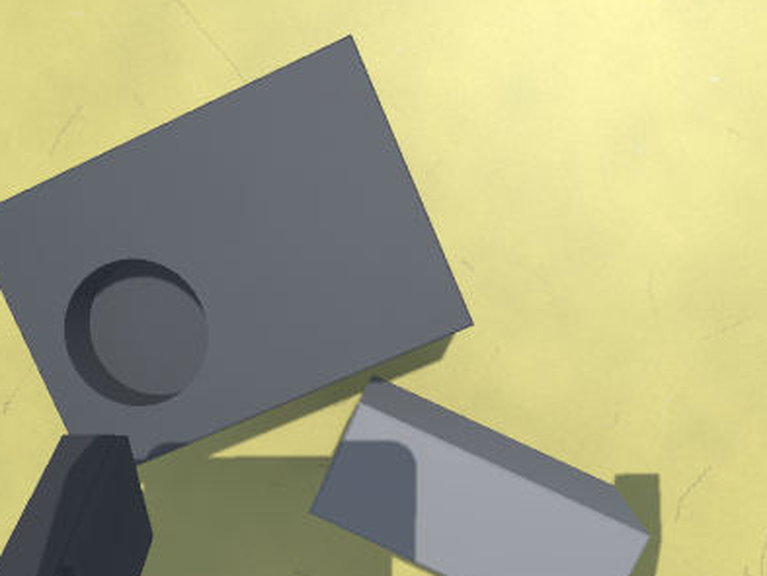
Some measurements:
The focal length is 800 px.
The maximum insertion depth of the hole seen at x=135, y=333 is 13 mm.
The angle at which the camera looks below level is 85 deg.
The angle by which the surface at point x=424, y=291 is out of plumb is 90 deg.
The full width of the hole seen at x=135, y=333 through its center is 31 mm.
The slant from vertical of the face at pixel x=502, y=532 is 90 deg.
